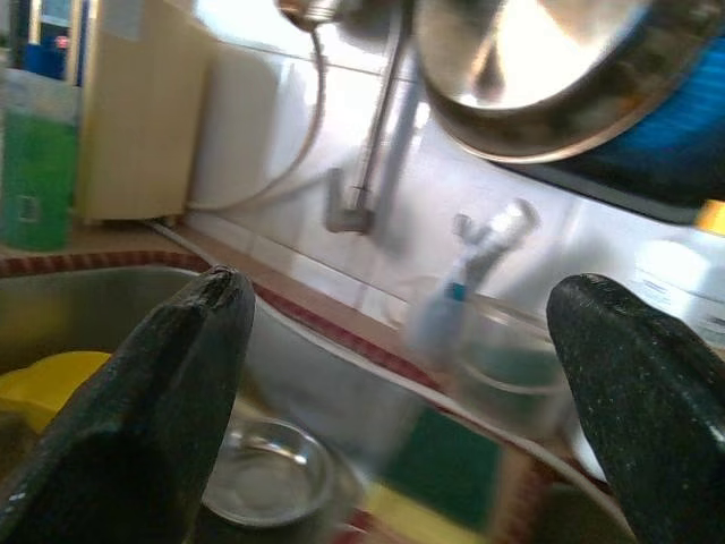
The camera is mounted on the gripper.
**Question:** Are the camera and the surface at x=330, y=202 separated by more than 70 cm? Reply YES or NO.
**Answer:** NO

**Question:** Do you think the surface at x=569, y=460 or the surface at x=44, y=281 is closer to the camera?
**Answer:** The surface at x=569, y=460

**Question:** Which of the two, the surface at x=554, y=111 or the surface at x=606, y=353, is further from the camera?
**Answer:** The surface at x=554, y=111

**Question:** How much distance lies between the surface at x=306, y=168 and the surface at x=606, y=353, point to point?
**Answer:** 53.3 cm

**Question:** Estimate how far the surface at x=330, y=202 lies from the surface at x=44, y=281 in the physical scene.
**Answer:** 29.4 cm

